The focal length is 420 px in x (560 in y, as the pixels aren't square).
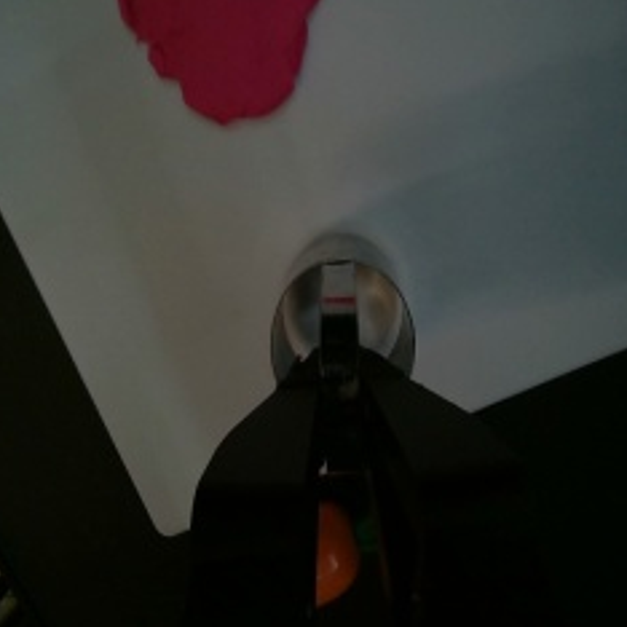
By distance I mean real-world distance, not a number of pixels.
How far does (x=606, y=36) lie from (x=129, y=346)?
0.23 m

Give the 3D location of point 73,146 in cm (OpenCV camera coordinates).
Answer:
(-10.2, -5.3, 17.7)

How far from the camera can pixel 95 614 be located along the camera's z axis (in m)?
0.25

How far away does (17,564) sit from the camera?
0.24 meters

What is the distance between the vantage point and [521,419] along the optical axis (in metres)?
0.20

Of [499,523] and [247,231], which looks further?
[247,231]

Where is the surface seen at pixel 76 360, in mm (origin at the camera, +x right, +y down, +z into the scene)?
(-116, 17, 204)

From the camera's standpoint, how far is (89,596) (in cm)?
24.8

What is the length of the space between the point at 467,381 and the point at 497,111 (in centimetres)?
9.1

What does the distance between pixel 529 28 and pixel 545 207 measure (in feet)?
0.18

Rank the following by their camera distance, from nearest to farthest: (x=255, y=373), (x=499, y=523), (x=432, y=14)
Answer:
(x=499, y=523) → (x=432, y=14) → (x=255, y=373)

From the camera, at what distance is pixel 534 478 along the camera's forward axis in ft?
0.70

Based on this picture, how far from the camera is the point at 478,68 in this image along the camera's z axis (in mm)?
164

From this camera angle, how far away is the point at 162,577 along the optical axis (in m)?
0.24

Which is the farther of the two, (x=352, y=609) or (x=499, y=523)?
(x=352, y=609)

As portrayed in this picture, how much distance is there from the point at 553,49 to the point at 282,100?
0.11 meters

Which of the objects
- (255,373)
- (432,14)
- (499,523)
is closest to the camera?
(499,523)

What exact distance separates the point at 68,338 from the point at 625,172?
0.837 ft

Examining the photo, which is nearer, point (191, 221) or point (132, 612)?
point (191, 221)

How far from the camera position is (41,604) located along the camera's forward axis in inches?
9.85

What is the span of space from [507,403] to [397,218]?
0.290 feet

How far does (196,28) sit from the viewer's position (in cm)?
16.4

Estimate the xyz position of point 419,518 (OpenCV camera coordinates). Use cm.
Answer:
(1.9, 2.7, 7.3)
